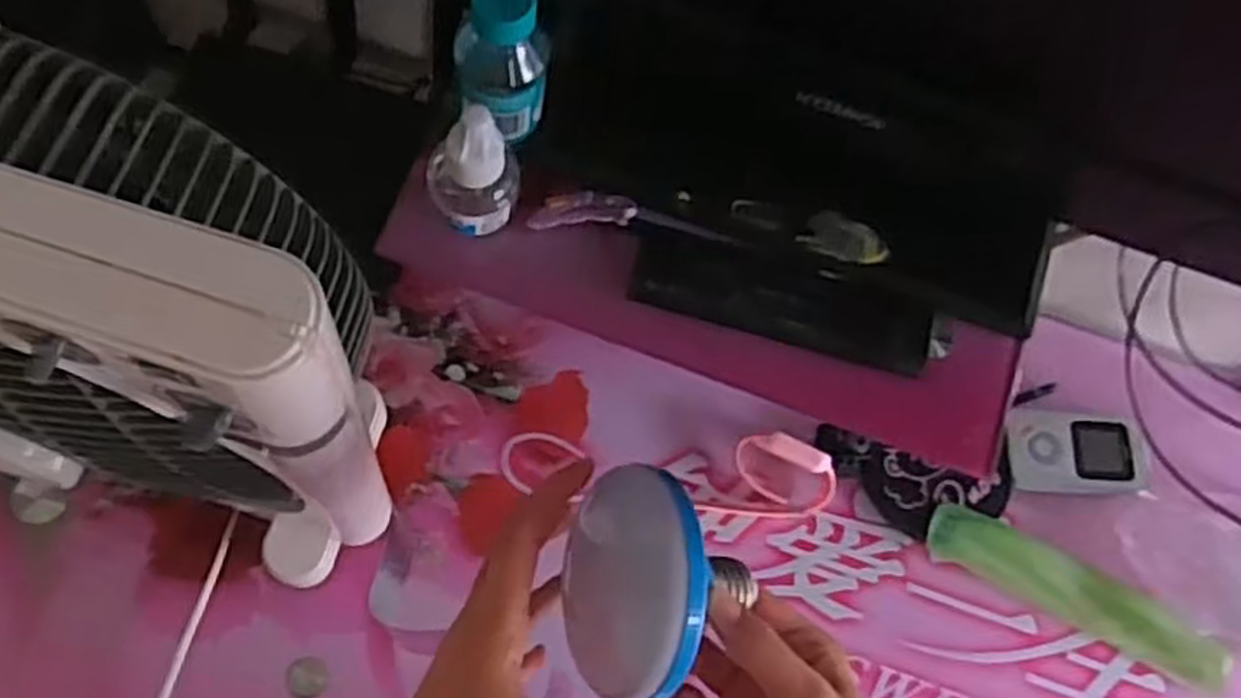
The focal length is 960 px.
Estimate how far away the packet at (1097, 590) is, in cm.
64.3
